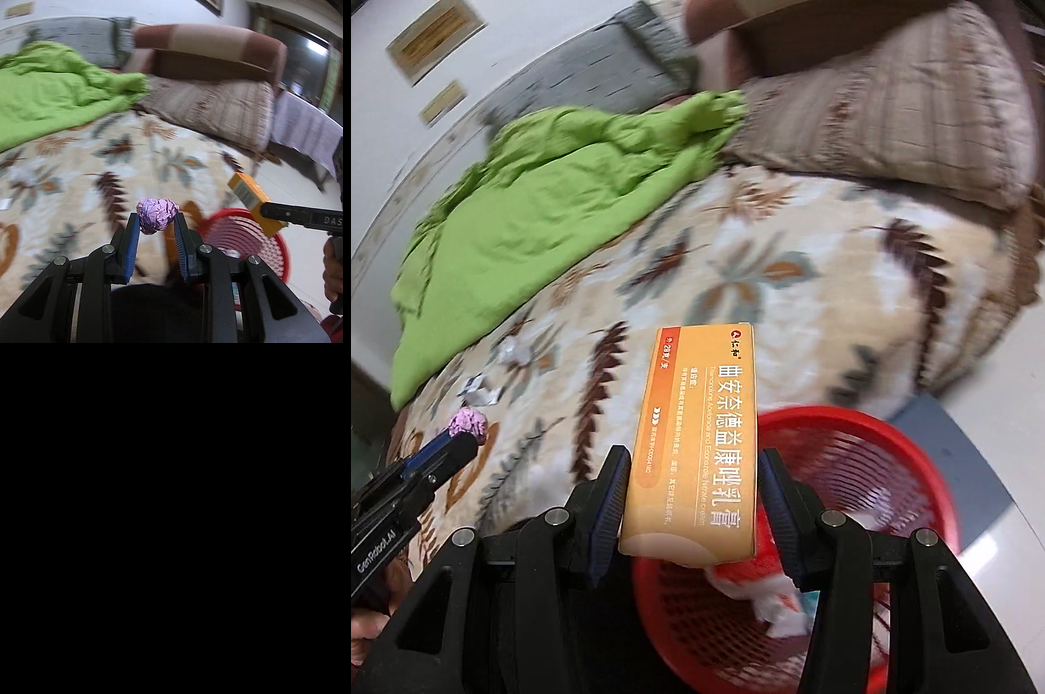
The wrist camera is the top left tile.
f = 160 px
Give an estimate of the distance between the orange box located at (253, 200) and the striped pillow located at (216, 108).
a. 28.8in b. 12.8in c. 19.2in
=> c
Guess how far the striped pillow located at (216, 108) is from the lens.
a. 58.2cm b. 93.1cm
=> a
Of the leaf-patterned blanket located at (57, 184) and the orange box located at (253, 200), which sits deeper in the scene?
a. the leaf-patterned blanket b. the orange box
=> a
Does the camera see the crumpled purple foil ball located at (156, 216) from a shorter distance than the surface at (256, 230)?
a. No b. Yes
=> b
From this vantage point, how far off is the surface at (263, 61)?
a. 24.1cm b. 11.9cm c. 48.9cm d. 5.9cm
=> c
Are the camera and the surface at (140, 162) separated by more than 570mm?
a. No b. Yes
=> a
